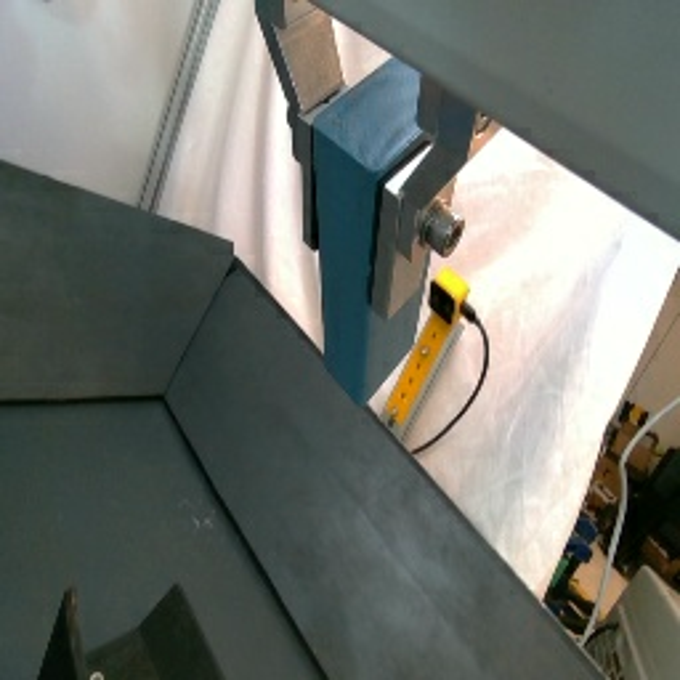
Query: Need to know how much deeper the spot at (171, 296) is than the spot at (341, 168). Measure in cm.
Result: Just about 51.6 cm.
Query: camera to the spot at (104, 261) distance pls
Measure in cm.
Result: Close to 55.0 cm.
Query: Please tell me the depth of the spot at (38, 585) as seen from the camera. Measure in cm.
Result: The spot at (38, 585) sits about 34.6 cm away.
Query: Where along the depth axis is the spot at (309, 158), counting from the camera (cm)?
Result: Roughly 12.0 cm from the viewpoint.
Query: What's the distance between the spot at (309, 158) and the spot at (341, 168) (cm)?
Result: Just about 1.3 cm.
